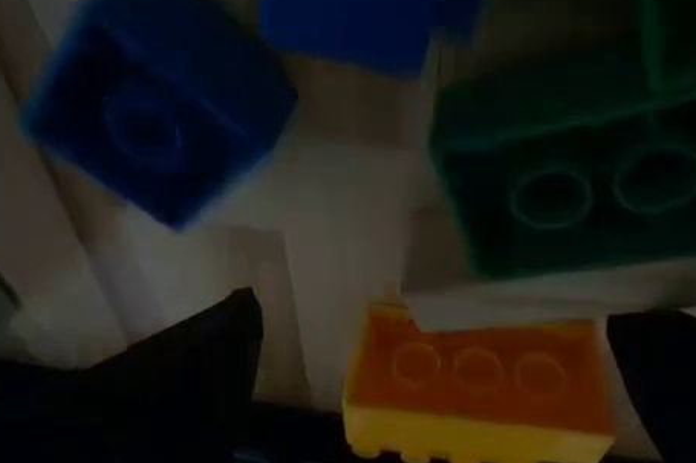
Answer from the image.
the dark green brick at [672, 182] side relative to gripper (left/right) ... right
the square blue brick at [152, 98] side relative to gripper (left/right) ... left
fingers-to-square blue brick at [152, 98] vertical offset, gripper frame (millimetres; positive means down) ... -49
